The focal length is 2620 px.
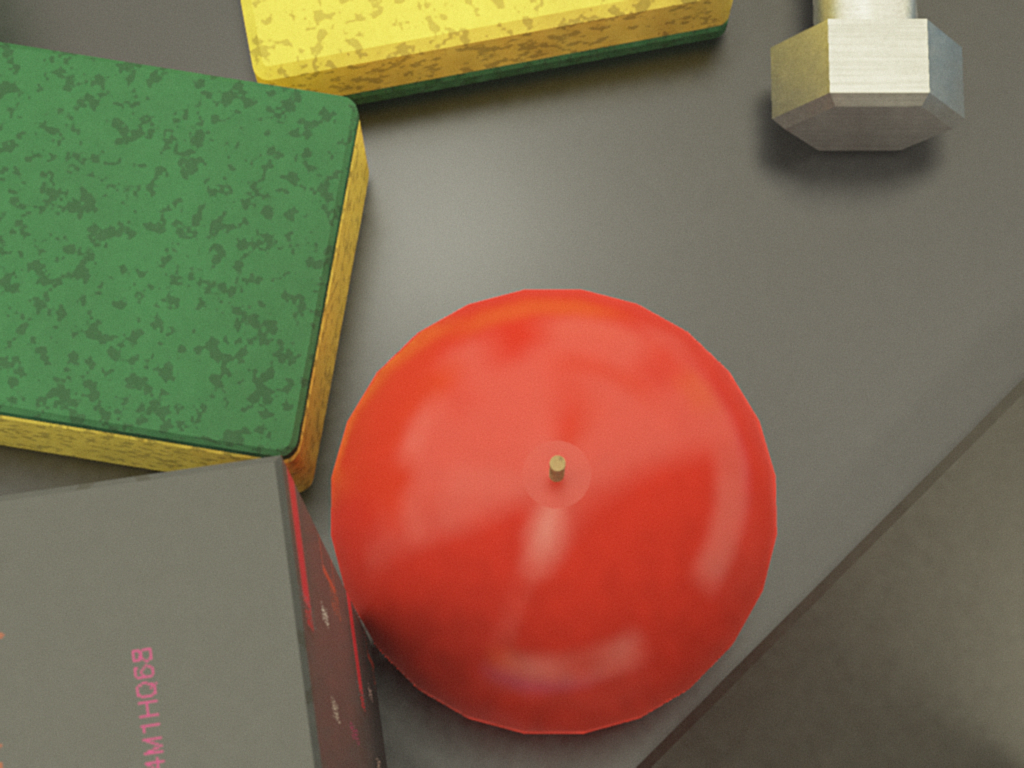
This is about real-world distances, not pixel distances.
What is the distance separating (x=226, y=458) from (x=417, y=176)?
0.243 feet

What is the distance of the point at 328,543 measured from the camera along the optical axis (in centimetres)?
49.0

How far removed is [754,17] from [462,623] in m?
0.151

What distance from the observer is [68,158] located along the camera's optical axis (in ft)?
1.521

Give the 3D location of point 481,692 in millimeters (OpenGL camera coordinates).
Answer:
(-5, -51, -433)

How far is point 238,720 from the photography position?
292 millimetres

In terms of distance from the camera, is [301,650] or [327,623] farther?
[327,623]

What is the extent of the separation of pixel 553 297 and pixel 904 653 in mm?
96

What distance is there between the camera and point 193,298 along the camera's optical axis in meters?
0.458

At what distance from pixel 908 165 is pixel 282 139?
0.124m

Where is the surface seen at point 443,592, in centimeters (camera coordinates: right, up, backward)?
(-1.1, -3.4, -42.4)

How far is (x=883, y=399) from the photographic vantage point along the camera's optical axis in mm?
496

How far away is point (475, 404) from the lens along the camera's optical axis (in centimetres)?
42.6

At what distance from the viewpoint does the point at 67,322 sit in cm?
45.7

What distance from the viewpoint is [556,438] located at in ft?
1.384

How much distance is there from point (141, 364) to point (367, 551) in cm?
5.6

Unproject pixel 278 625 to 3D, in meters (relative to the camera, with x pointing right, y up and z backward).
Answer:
(-0.026, -0.027, -0.295)

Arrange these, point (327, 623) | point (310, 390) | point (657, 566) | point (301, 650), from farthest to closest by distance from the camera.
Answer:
point (310, 390) > point (657, 566) > point (327, 623) > point (301, 650)

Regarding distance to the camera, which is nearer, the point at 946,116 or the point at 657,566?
the point at 657,566

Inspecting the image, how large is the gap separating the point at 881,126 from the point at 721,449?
0.292 feet

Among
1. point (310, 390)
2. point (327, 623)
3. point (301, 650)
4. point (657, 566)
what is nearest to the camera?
point (301, 650)

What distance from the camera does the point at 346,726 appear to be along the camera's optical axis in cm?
35.7
